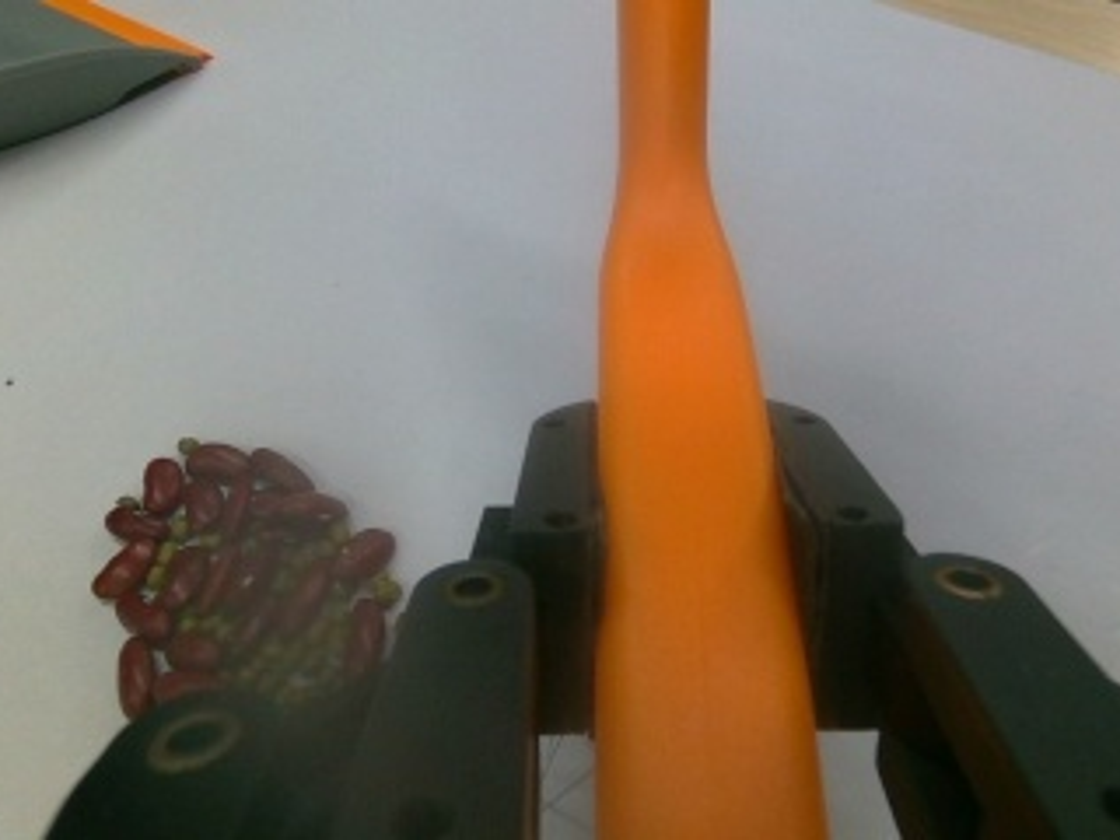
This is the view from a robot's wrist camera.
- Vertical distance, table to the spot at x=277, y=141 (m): 0.000
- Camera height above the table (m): 0.146
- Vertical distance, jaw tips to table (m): 0.050
